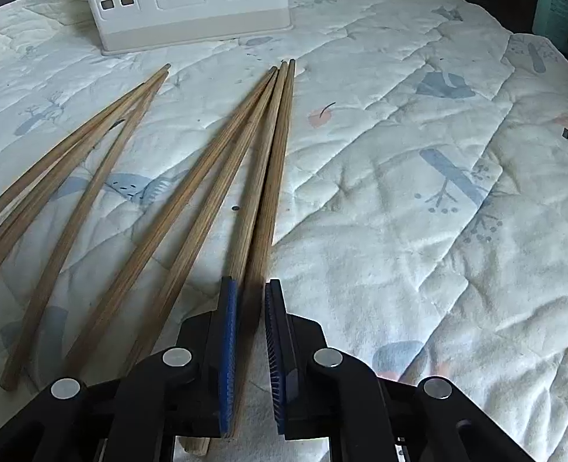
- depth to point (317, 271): 14.2 centimetres
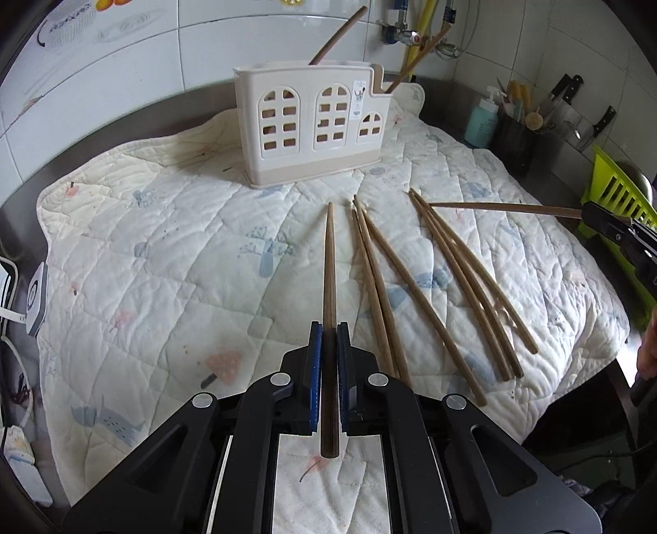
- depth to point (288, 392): 7.6 centimetres
